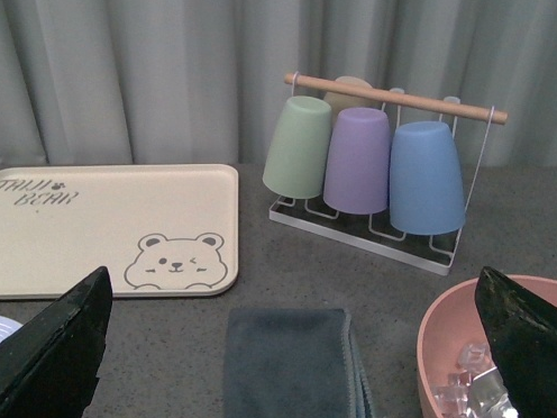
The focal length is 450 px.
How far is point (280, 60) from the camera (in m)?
0.658
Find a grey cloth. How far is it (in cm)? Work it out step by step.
Position in the image: (294, 373)
Opposite edges: (224, 374), (365, 375)
Size in pixels = sqrt((365 - 224)^2 + (375 - 374)^2) = 141 px
Actual size ≈ 12.3 cm
Distance from the camera = focal length * actual size / size in pixels = 450 * 12.3 / 141 = 39.3 cm
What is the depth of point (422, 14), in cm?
64.0
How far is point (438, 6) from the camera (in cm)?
62.4
